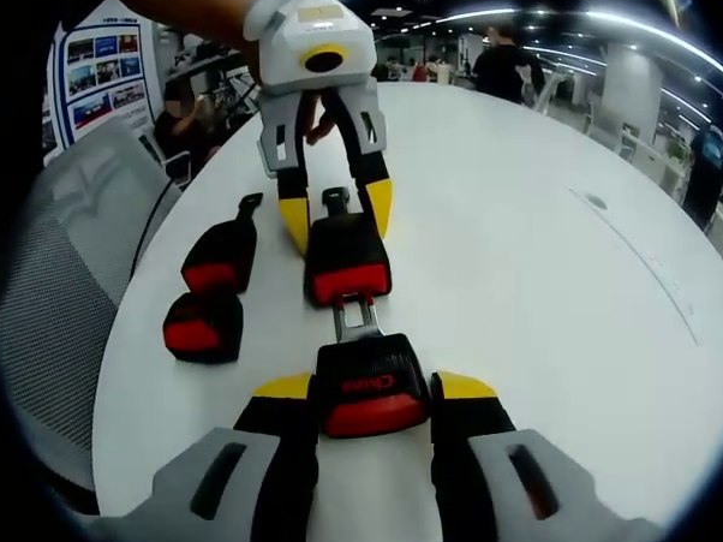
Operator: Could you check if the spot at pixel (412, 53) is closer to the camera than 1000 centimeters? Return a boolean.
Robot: true
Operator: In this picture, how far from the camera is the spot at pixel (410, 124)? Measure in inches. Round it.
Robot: Estimated at 19 inches.
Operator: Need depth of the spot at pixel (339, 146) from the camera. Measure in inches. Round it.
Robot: About 15 inches.
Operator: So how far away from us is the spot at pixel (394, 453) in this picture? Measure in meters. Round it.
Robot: Approximately 0.10 meters.
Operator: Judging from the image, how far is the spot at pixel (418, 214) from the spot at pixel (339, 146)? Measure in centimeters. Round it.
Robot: About 24 centimeters, straight-line.
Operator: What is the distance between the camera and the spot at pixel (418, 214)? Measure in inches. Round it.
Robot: It's 9 inches away.
